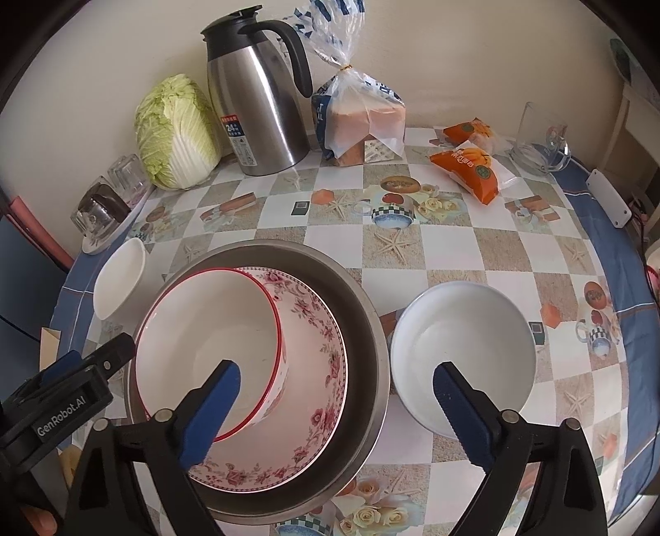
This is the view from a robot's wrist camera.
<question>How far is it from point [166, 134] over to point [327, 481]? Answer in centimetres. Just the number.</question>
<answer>44.5</answer>
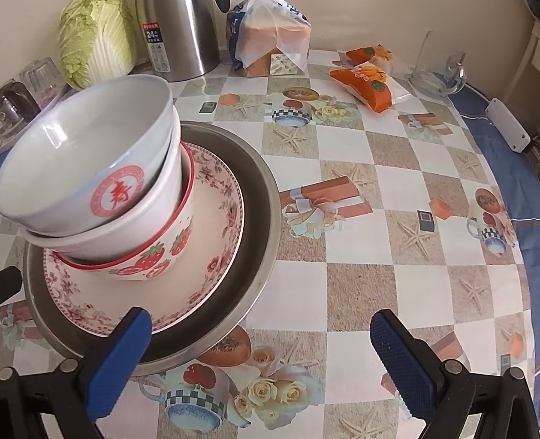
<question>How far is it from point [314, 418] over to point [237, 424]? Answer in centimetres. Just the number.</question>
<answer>5.9</answer>
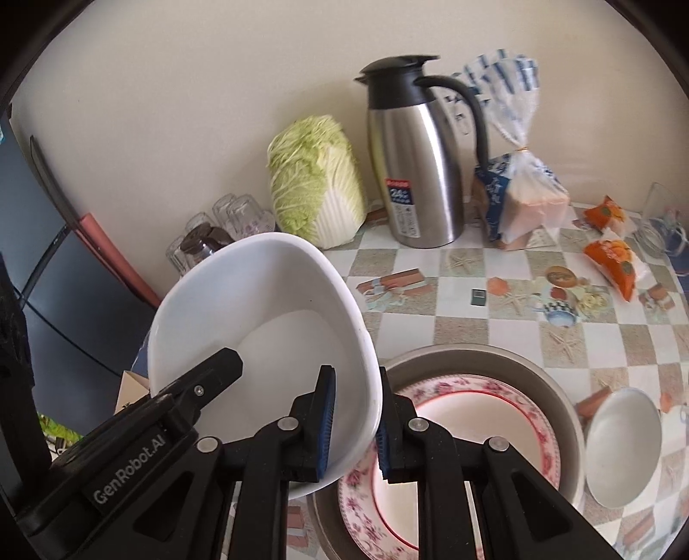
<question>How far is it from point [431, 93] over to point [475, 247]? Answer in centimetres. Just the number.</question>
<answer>22.2</answer>
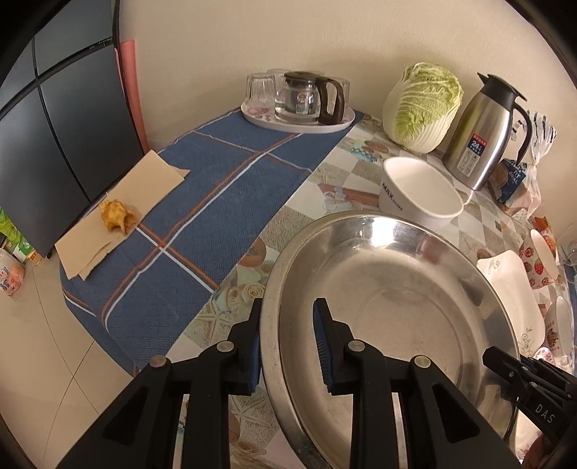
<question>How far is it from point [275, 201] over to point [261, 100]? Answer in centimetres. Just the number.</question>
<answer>32.2</answer>
